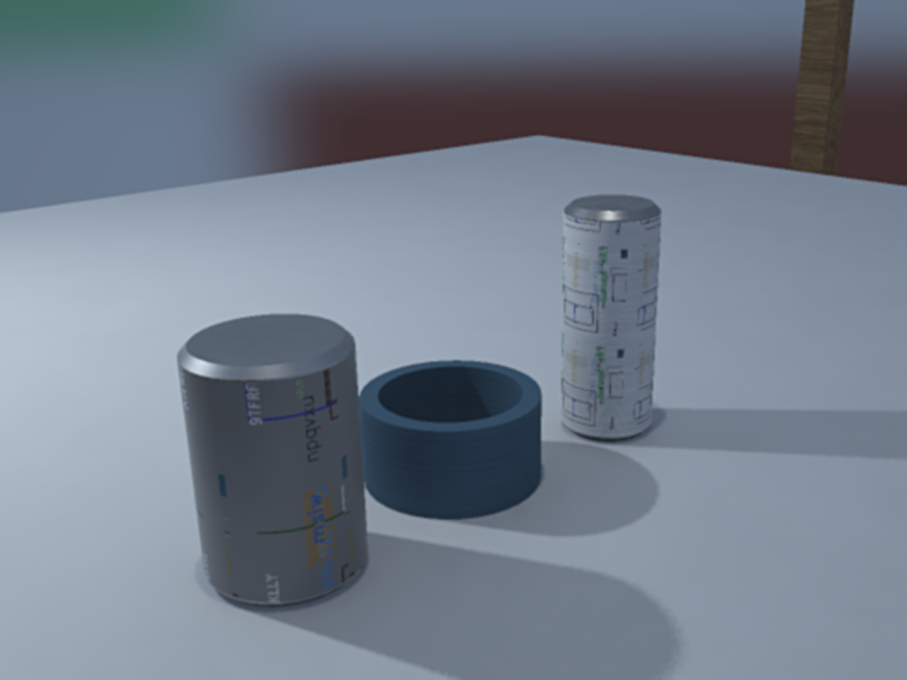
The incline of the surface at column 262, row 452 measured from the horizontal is 90 deg.
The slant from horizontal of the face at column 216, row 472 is 90 deg.
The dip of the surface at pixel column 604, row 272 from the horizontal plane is 90 deg.
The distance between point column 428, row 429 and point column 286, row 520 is 9 cm.
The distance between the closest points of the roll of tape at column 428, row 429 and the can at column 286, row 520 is 3 cm.
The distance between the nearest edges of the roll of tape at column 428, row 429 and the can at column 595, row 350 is 3 cm.
